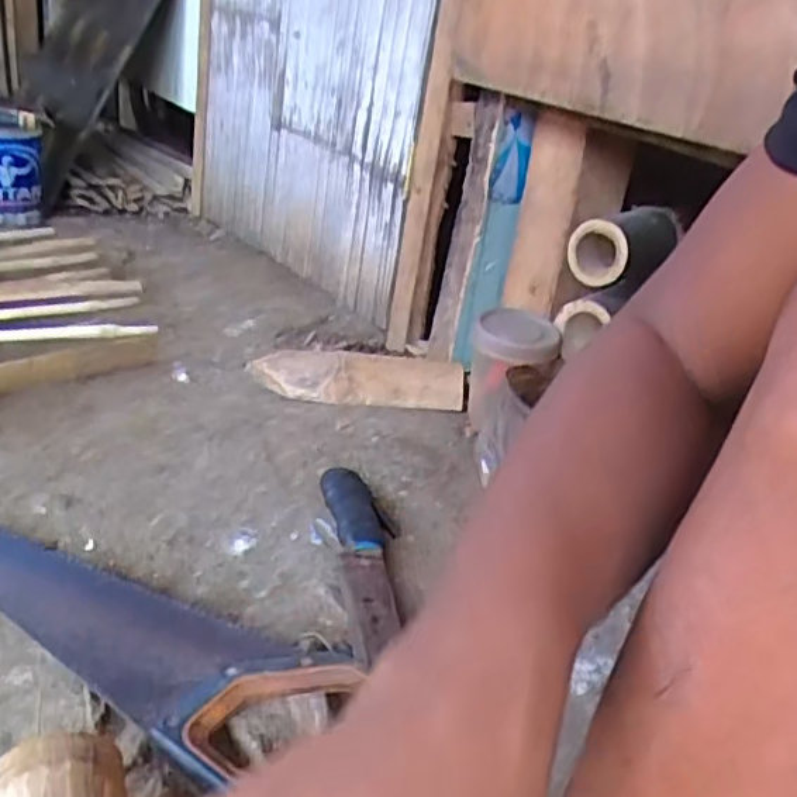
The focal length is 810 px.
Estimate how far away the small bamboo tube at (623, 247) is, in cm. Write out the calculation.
Edge pixels: (566, 262), (682, 233)
Physical span: about 15.0 cm
Span in the image = sqrt((682 - 566)^2 + (262 - 233)^2) = 120 px
Depth = focal length * physical span / span in the image = 810 * 15.0 / 120 = 101.2 cm
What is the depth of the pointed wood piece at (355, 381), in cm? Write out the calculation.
Edge pixels: (248, 372), (464, 385)
Physical span: about 28.7 cm
Span in the image = sqrt((464 - 248)^2 + (385 - 372)^2) = 216 px
Depth = focal length * physical span / span in the image = 810 * 28.7 / 216 = 107.6 cm
